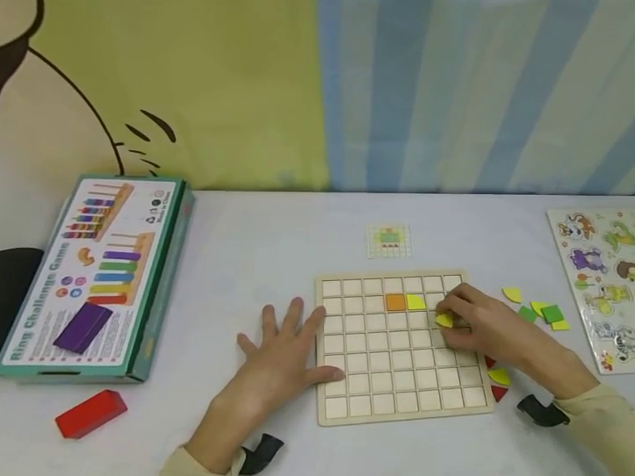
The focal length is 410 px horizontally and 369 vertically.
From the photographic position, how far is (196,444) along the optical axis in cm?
39.0

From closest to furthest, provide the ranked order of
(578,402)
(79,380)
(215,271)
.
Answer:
(578,402)
(79,380)
(215,271)

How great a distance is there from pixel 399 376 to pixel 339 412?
0.293 ft

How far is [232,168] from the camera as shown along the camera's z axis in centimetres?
65.5

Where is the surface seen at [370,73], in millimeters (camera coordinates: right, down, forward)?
(64, -217, 505)

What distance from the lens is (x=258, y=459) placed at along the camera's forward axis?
43.3 cm

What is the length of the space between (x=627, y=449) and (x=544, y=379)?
0.325 ft

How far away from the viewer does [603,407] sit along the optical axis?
361 mm

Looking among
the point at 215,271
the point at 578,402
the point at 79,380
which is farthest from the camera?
the point at 215,271

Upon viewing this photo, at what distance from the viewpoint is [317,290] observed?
1.915 feet

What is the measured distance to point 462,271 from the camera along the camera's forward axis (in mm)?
582

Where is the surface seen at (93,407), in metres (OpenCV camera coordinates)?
(-0.250, 0.214, 0.496)

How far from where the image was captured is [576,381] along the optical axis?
391 mm

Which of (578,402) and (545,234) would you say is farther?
(545,234)

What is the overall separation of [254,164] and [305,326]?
287mm

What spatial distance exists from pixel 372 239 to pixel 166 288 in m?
0.294

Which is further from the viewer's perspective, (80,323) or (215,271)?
(215,271)

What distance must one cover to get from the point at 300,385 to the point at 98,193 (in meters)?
0.417

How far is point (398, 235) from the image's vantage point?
628 mm

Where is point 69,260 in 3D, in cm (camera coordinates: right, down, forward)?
(-30.7, 3.4, 57.3)

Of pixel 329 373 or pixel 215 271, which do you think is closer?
pixel 329 373

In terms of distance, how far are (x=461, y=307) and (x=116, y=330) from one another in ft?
1.345

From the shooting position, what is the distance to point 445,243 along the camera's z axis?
61.7 cm
